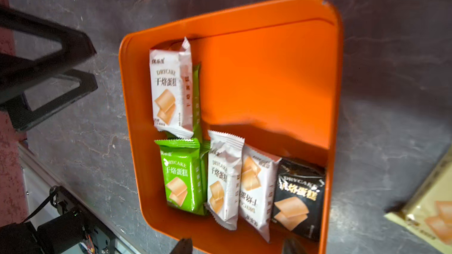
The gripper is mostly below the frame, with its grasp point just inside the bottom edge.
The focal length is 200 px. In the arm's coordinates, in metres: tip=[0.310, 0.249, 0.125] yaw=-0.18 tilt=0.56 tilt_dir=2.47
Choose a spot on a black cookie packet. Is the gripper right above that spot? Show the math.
Black cookie packet: pixel (301, 177)
Where the gripper would land: (288, 179)
Error right in the image ≈ 0.010 m
Error up in the image ≈ 0.004 m
Image right, in the arm's axes = (cos(yaw), sin(yaw)) = (cos(-0.18), sin(-0.18)) = (0.984, -0.179)
Image up, in the arm's axes = (-sin(yaw), cos(yaw)) = (0.179, 0.984)
Move = error right × image right + error up × image up = 0.010 × (0.984, -0.179) + 0.004 × (0.179, 0.984) = (0.011, 0.002) m
New position = tip + move = (0.310, 0.249) + (0.011, 0.002) = (0.321, 0.251) m
Distance to move = √(0.011² + 0.002²) = 0.011 m
Lined up (within 0.02 m)? 0.011 < 0.02, so yes
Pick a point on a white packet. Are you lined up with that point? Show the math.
White packet: pixel (169, 64)
Where the gripper would land: (288, 179)
Error right in the image ≈ -0.117 m
Error up in the image ≈ 0.094 m
Image right, in the arm's axes = (cos(yaw), sin(yaw)) = (cos(-0.18), sin(-0.18)) = (0.984, -0.179)
Image up, in the arm's axes = (-sin(yaw), cos(yaw)) = (0.179, 0.984)
Move = error right × image right + error up × image up = -0.117 × (0.984, -0.179) + 0.094 × (0.179, 0.984) = (-0.098, 0.113) m
New position = tip + move = (0.310, 0.249) + (-0.098, 0.113) = (0.212, 0.362) m
Distance to move = √((-0.098)² + 0.113²) = 0.150 m
Lined up (within 0.02 m)? 0.150 ≥ 0.02, so no
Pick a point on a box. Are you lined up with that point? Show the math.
Box: pixel (267, 48)
Where the gripper would land: (288, 179)
Error right in the image ≈ -0.029 m
Error up in the image ≈ 0.105 m
Image right, in the arm's axes = (cos(yaw), sin(yaw)) = (cos(-0.18), sin(-0.18)) = (0.984, -0.179)
Image up, in the arm's axes = (-sin(yaw), cos(yaw)) = (0.179, 0.984)
Move = error right × image right + error up × image up = -0.029 × (0.984, -0.179) + 0.105 × (0.179, 0.984) = (-0.010, 0.109) m
New position = tip + move = (0.310, 0.249) + (-0.010, 0.109) = (0.300, 0.358) m
Distance to move = √((-0.010)² + 0.109²) = 0.109 m
Lined up (within 0.02 m)? 0.109 ≥ 0.02, so no
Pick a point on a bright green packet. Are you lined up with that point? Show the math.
Bright green packet: pixel (179, 151)
Where the gripper would land: (288, 179)
Error right in the image ≈ -0.114 m
Error up in the image ≈ 0.011 m
Image right, in the arm's axes = (cos(yaw), sin(yaw)) = (cos(-0.18), sin(-0.18)) = (0.984, -0.179)
Image up, in the arm's axes = (-sin(yaw), cos(yaw)) = (0.179, 0.984)
Move = error right × image right + error up × image up = -0.114 × (0.984, -0.179) + 0.011 × (0.179, 0.984) = (-0.110, 0.031) m
New position = tip + move = (0.310, 0.249) + (-0.110, 0.031) = (0.200, 0.280) m
Distance to move = √((-0.110)² + 0.031²) = 0.114 m
Lined up (within 0.02 m)? 0.114 ≥ 0.02, so no
